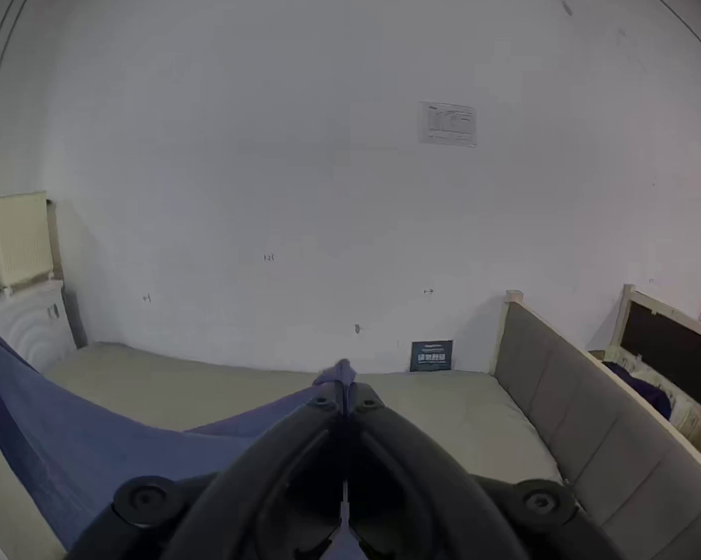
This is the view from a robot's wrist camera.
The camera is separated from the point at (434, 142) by 35.2 in.
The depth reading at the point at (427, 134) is 34.9 in.
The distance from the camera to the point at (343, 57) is 31.9 in.
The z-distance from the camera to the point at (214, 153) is 35.8 in.
